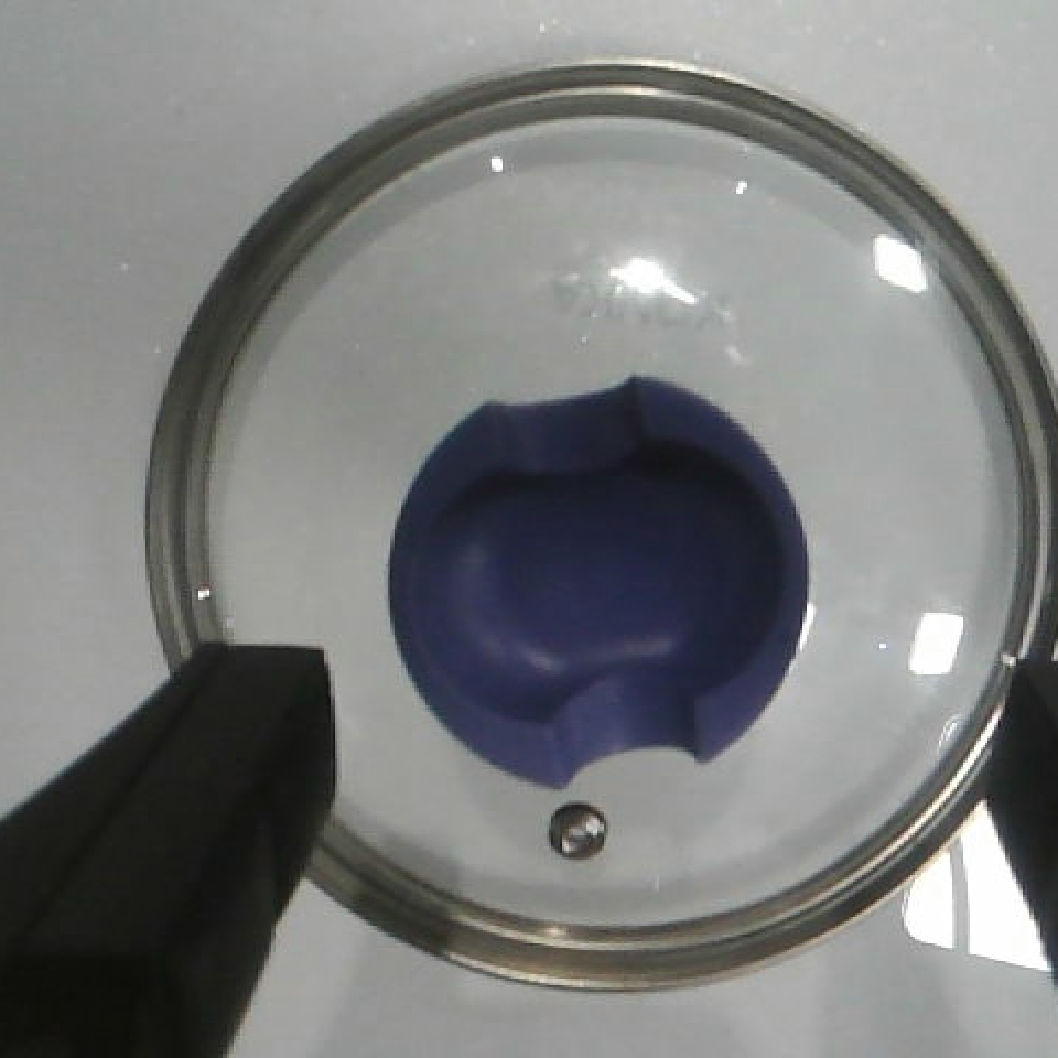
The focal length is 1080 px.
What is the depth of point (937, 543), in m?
0.22
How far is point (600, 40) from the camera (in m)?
0.21
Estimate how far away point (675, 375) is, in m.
0.21
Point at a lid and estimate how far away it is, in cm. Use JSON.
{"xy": [607, 406], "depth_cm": 15.9}
